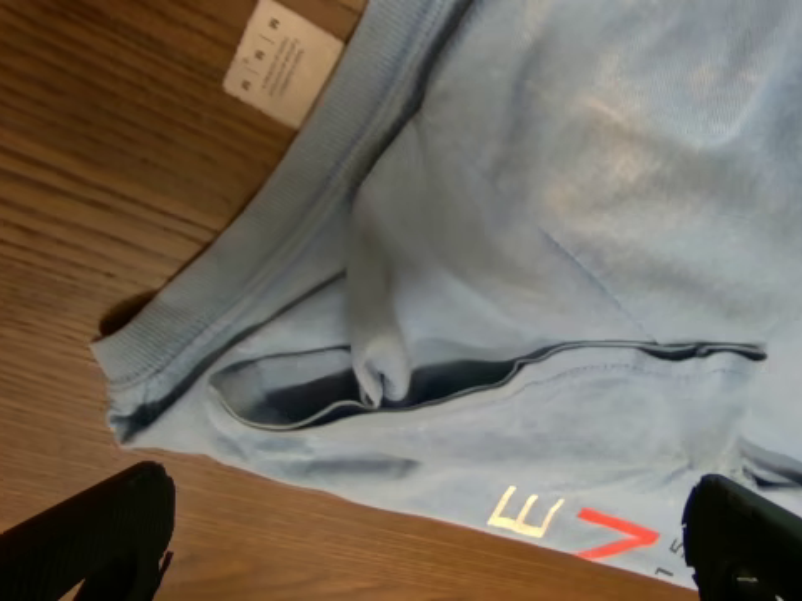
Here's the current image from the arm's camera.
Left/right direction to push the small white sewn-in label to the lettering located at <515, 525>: right.
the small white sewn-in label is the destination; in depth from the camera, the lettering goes closer
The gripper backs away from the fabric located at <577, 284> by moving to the left.
